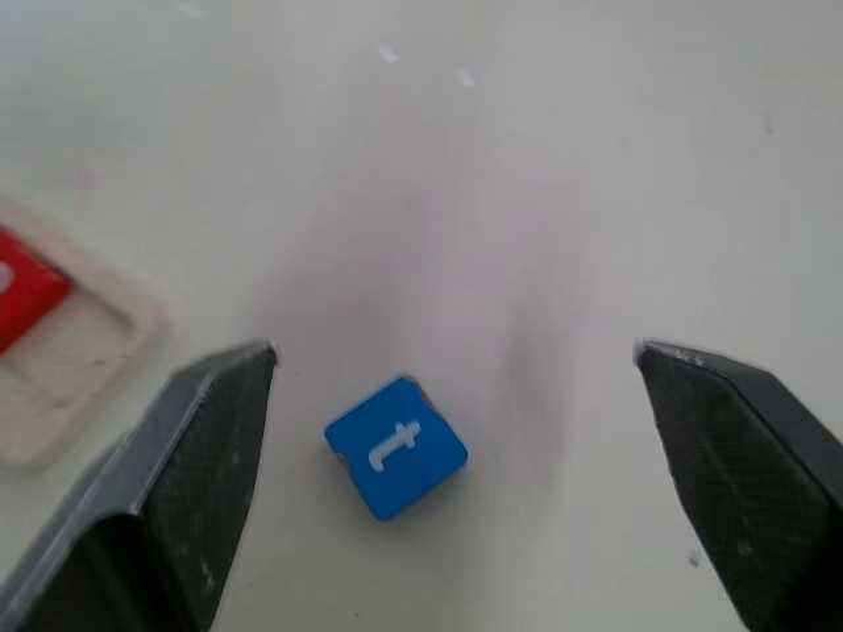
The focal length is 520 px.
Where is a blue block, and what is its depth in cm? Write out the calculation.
Pixel: (399, 448)
Opposite edges: (363, 401), (426, 490)
Apparent span = sqrt((426 - 363)^2 + (490 - 401)^2) = 109 px
Real span ≈ 2.9 cm
Depth = focal length * real span / apparent span = 520 * 2.9 / 109 = 13.8 cm
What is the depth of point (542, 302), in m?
0.17
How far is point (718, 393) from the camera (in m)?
0.07
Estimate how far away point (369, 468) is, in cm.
13.7
